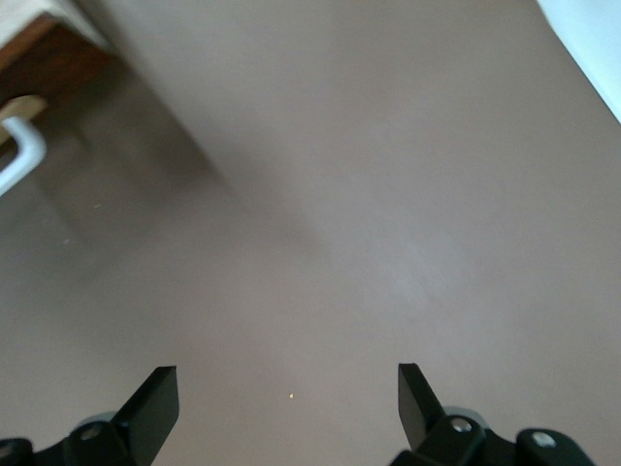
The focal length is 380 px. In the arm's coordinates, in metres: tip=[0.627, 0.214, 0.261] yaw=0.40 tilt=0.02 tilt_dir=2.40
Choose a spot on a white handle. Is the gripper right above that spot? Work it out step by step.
White handle: at (31, 143)
Where the gripper would land: (303, 264)
Offset right in the picture ≈ -0.240 m
Offset up in the picture ≈ 0.126 m
Picture right, in the arm's axes = (cos(yaw), sin(yaw)) = (cos(0.40), sin(0.40)) = (0.921, 0.389)
Picture up, in the arm's axes = (-sin(yaw), cos(yaw)) = (-0.389, 0.921)
Move = offset right × picture right + offset up × picture up = -0.240 × (0.921, 0.389) + 0.126 × (-0.389, 0.921) = (-0.270, 0.023) m
New position = tip + move = (0.627, 0.214) + (-0.270, 0.023) = (0.357, 0.237) m
Length of the move = √((-0.270)² + 0.023²) = 0.271 m
Lined up (within 0.02 m)? 0.271 ≥ 0.02, so no
